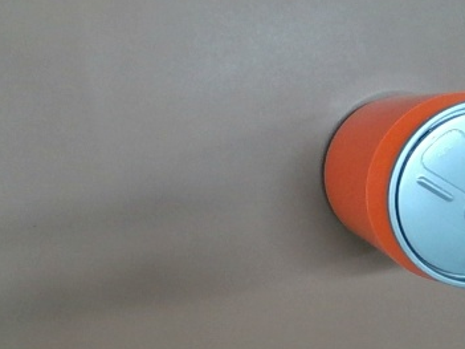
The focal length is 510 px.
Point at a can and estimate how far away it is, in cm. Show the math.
Pixel: (457, 183)
Endpoints: (450, 93), (450, 284)
Span in the image = 284 − 93 = 191 px
Physical span ≈ 16.6 cm
Distance from the camera = focal length × physical span / span in the image = 510 × 16.6 / 191 = 44.3 cm
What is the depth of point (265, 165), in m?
0.626
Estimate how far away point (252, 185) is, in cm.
63.0
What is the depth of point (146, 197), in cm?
62.8
